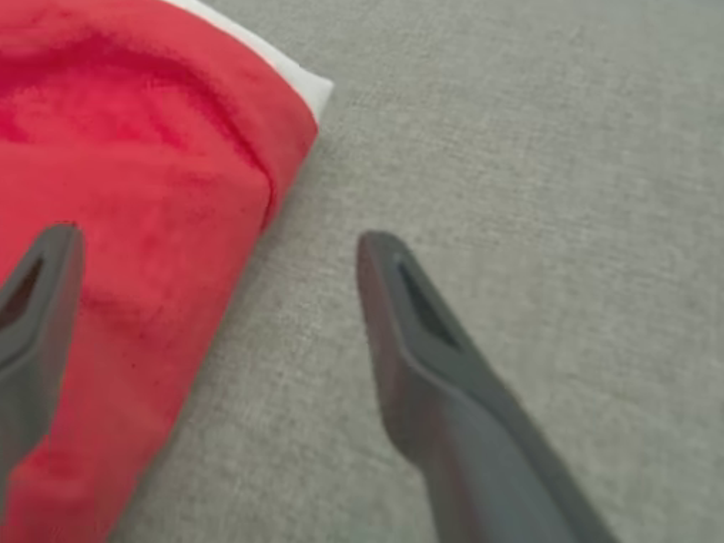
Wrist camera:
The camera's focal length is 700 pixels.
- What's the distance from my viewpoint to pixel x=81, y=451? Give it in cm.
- Approximately 10.7 cm.
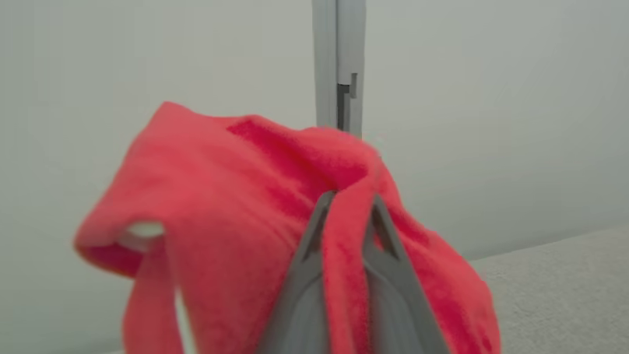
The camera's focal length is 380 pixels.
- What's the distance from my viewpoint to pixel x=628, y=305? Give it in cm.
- Approximately 28.1 cm.
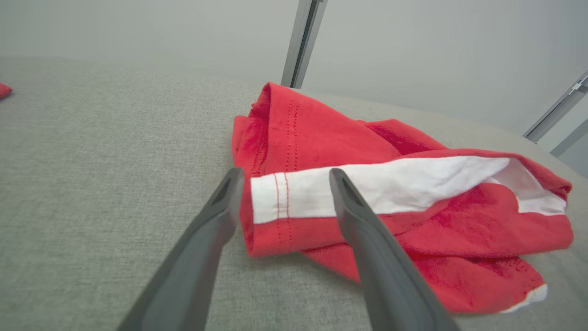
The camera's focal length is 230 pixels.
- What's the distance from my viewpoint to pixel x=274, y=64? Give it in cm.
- Approximately 60.6 cm.
